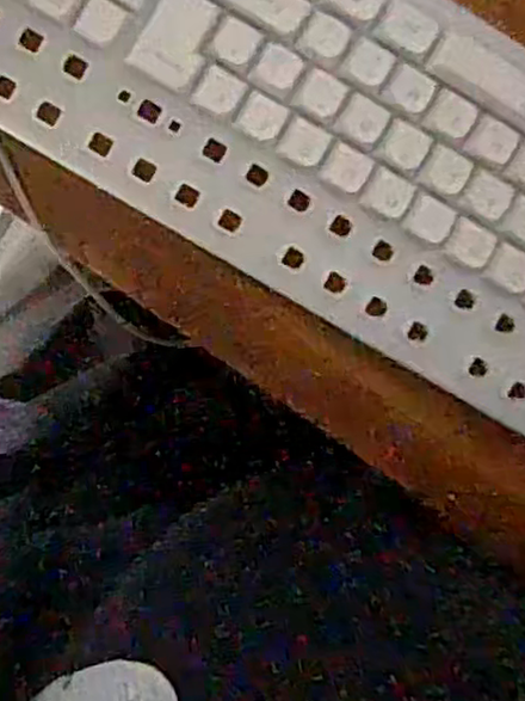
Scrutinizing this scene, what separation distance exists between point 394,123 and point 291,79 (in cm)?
4.3

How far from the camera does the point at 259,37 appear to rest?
0.28m

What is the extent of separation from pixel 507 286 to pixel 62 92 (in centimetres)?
18.6

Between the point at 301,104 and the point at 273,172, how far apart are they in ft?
0.09

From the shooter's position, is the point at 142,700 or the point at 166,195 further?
the point at 166,195

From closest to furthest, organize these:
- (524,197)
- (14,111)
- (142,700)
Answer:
(142,700) < (14,111) < (524,197)

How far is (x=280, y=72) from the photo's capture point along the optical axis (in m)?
0.29

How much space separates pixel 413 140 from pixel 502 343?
87 mm

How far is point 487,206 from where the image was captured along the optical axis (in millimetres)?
313

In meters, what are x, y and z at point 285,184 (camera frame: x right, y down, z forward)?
(0.009, -0.064, 0.298)

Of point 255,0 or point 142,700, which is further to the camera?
point 255,0

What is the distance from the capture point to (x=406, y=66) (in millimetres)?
293

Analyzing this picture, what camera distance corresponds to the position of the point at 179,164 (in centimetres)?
29.0

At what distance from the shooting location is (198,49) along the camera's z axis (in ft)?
0.92

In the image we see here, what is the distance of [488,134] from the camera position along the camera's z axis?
12.04 inches

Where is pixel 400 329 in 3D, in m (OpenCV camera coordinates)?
(0.052, -0.010, 0.321)

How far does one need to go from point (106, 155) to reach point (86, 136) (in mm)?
10

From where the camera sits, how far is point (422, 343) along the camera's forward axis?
32.3 centimetres

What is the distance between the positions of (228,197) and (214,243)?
0.060ft

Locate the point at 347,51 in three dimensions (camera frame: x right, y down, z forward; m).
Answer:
(0.032, -0.112, 0.289)

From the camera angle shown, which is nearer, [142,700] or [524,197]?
[142,700]

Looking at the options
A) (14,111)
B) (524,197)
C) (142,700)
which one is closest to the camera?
(142,700)

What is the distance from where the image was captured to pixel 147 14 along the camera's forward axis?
27.3cm
